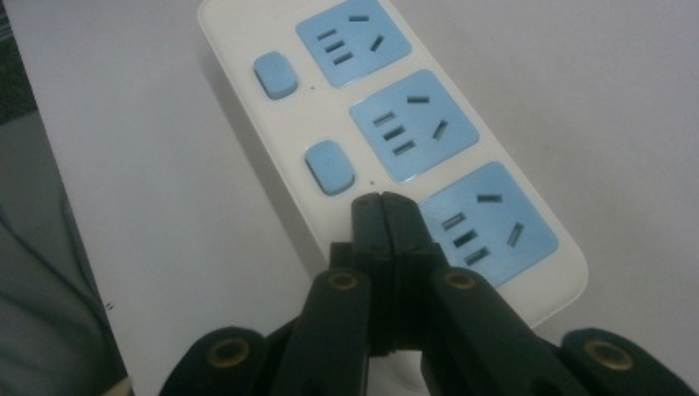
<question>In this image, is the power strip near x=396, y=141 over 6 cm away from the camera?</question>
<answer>Yes</answer>
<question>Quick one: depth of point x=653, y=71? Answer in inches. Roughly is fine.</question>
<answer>6 in</answer>
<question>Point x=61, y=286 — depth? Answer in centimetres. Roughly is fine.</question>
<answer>18 cm</answer>
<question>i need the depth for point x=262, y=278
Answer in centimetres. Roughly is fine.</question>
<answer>14 cm</answer>
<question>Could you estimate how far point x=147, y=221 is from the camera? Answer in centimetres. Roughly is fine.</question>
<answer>14 cm</answer>
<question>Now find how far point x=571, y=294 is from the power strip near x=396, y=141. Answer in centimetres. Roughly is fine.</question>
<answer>7 cm</answer>
